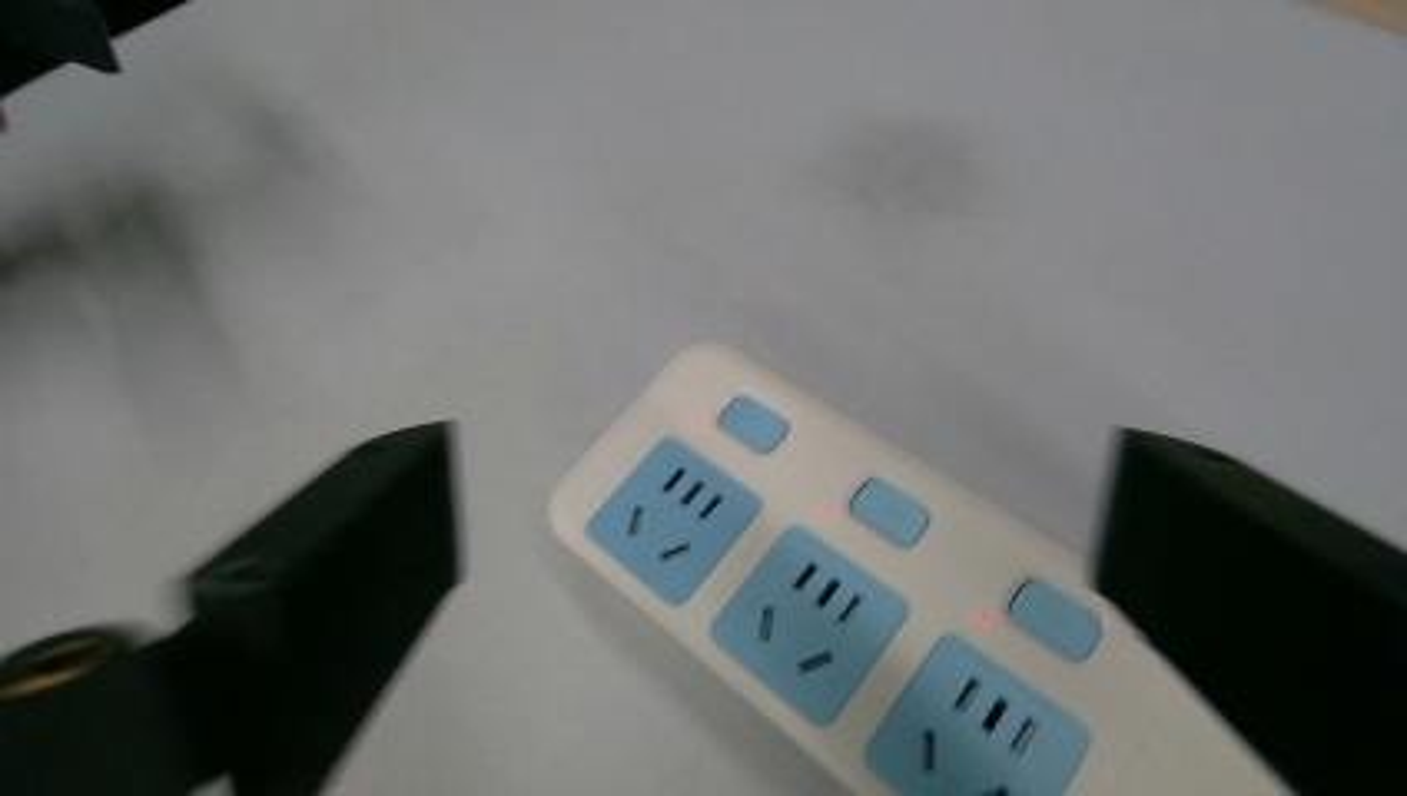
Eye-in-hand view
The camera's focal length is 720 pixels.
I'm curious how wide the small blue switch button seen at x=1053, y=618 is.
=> Something like 0.012 meters.
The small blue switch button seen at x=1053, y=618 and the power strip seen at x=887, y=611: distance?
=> roughly 0.034 meters
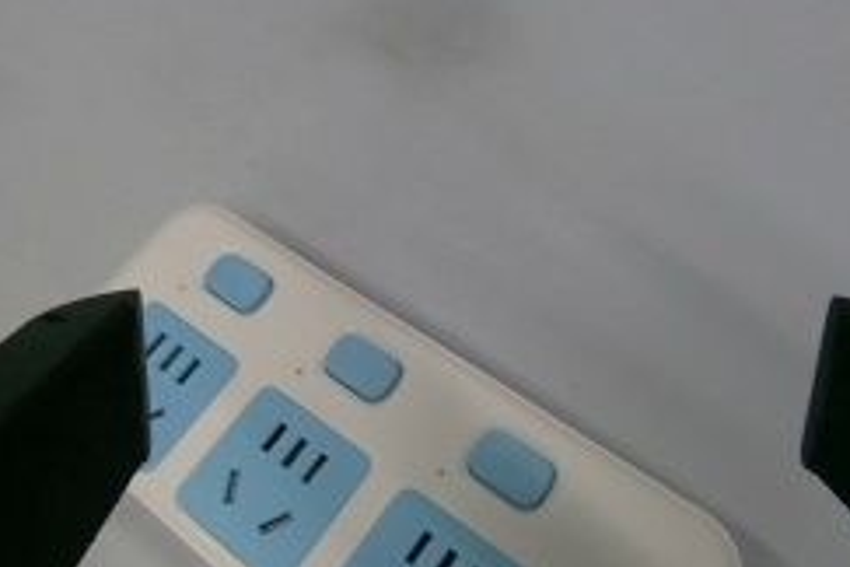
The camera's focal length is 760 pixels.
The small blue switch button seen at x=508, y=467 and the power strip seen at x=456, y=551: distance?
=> roughly 0.020 meters
